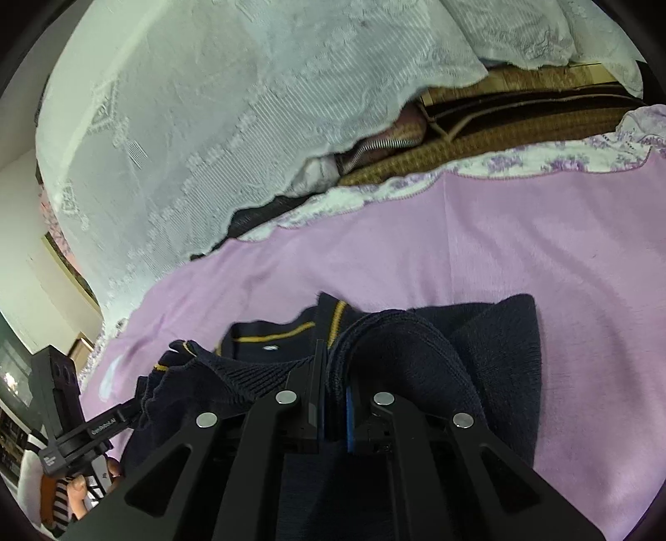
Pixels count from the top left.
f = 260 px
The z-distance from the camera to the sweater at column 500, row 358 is 10 cm.
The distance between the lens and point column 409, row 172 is 35 cm.
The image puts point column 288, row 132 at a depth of 38 cm.
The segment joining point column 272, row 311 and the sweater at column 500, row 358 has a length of 21 cm.
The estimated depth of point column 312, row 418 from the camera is 7 cm.
